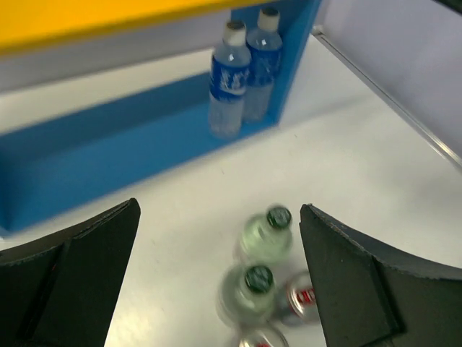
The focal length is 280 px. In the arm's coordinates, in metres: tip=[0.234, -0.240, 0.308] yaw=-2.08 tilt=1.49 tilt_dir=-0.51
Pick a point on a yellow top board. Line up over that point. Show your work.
Yellow top board: pixel (31, 23)
Where the gripper would land: (199, 309)
Error right in the picture ≈ -0.172 m
Error up in the picture ≈ 0.177 m
Picture right, in the arm's axes = (cos(yaw), sin(yaw)) = (cos(-2.08), sin(-2.08)) = (-0.487, -0.873)
Picture up, in the arm's axes = (-sin(yaw), cos(yaw)) = (0.873, -0.487)
Move = error right × picture right + error up × picture up = -0.172 × (-0.487, -0.873) + 0.177 × (0.873, -0.487) = (0.238, 0.064) m
Goal = tip + move = (0.234, -0.240) + (0.238, 0.064) = (0.472, -0.176) m
Distance to move = √(0.238² + 0.064²) = 0.246 m
Lined up already (within 0.02 m)? 0.246 ≥ 0.02, so no
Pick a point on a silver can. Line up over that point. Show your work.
Silver can: pixel (296, 301)
Where the gripper would land: (199, 309)
Error right in the picture ≈ 0.095 m
Error up in the picture ≈ -0.011 m, after correcting for the viewing angle (in raw pixels, the point is above the landing spot)
Picture right, in the arm's axes = (cos(yaw), sin(yaw)) = (cos(-2.08), sin(-2.08)) = (-0.487, -0.873)
Picture up, in the arm's axes = (-sin(yaw), cos(yaw)) = (0.873, -0.487)
Move = error right × picture right + error up × picture up = 0.095 × (-0.487, -0.873) + (-0.011) × (0.873, -0.487) = (-0.056, -0.078) m
Goal = tip + move = (0.234, -0.240) + (-0.056, -0.078) = (0.178, -0.318) m
Distance to move = √((-0.056)² + (-0.078)²) = 0.096 m
Lined up already (within 0.02 m)? 0.096 ≥ 0.02, so no
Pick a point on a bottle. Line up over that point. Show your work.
Bottle: pixel (232, 58)
Where the gripper would land: (199, 309)
Error right in the picture ≈ 0.016 m
Error up in the picture ≈ 0.294 m
Picture right, in the arm's axes = (cos(yaw), sin(yaw)) = (cos(-2.08), sin(-2.08)) = (-0.487, -0.873)
Picture up, in the arm's axes = (-sin(yaw), cos(yaw)) = (0.873, -0.487)
Move = error right × picture right + error up × picture up = 0.016 × (-0.487, -0.873) + 0.294 × (0.873, -0.487) = (0.249, -0.157) m
Goal = tip + move = (0.234, -0.240) + (0.249, -0.157) = (0.483, -0.397) m
Distance to move = √(0.249² + (-0.157)²) = 0.294 m
Lined up already (within 0.02 m)? 0.294 ≥ 0.02, so no
